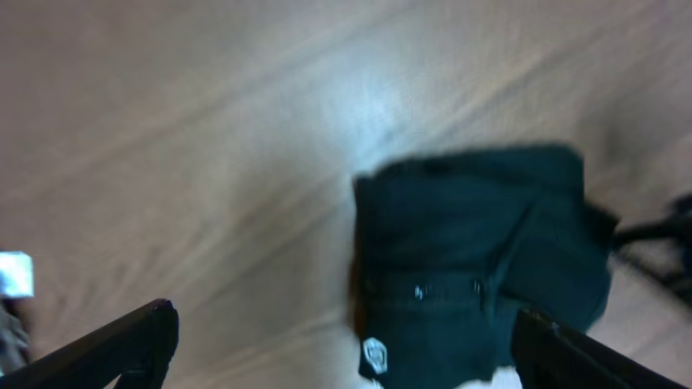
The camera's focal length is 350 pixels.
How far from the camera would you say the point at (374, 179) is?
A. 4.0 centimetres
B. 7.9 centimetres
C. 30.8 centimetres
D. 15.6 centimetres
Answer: C. 30.8 centimetres
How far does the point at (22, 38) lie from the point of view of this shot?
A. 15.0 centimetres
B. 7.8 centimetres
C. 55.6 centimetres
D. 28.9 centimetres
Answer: D. 28.9 centimetres
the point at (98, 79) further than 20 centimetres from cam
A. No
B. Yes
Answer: B. Yes
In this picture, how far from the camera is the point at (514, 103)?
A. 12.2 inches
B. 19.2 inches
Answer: A. 12.2 inches
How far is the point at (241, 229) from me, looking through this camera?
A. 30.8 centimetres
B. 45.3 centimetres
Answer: A. 30.8 centimetres
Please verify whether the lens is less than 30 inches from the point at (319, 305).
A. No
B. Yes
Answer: B. Yes
